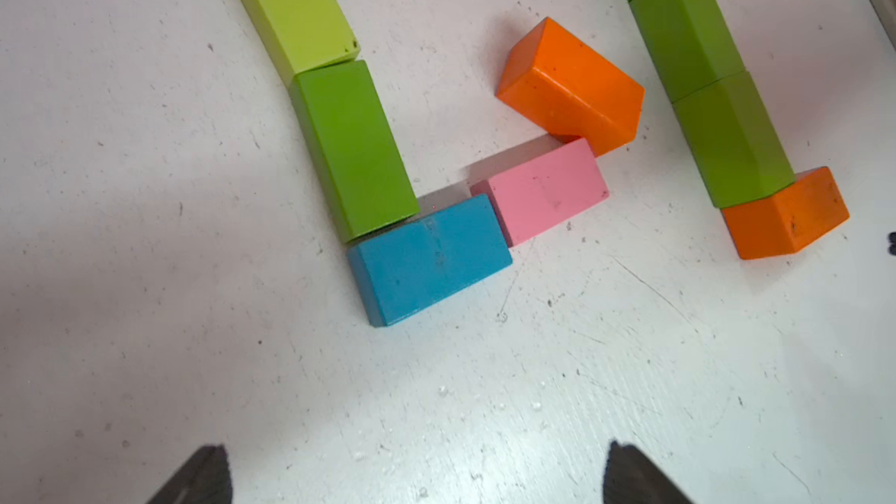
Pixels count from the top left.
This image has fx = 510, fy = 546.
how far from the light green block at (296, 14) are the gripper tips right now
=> Close to 15.4 centimeters.
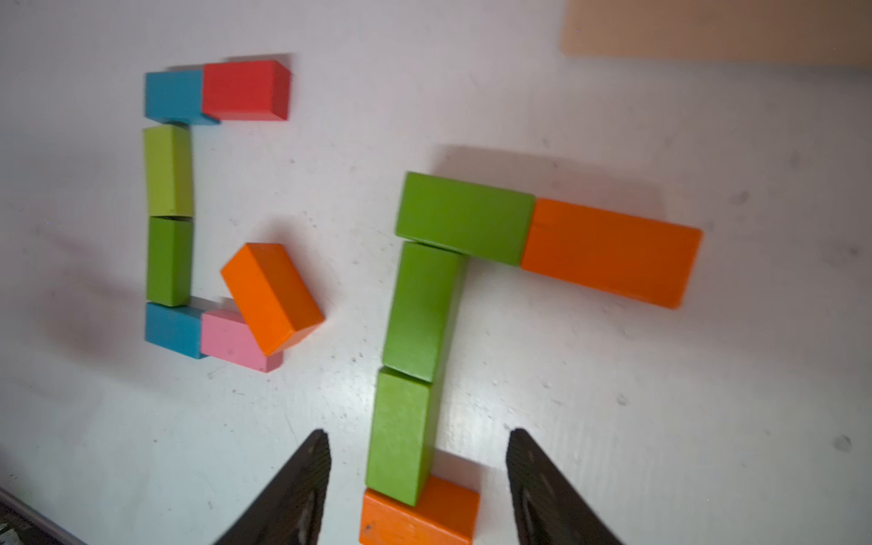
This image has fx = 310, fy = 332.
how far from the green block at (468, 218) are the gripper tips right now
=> Close to 8.8 centimeters.
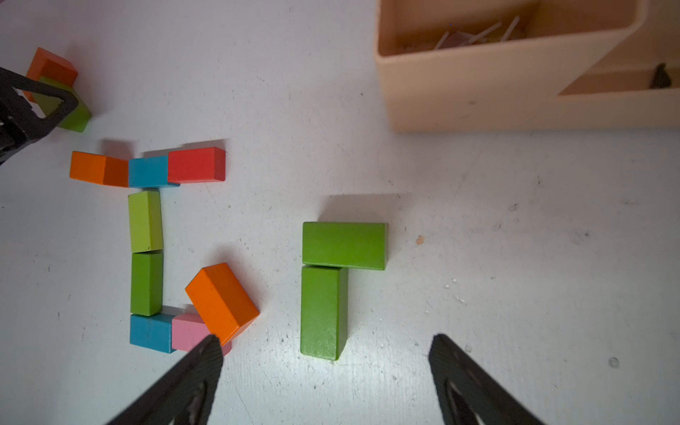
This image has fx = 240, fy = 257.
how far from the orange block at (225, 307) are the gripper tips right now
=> Close to 14.0 centimeters.
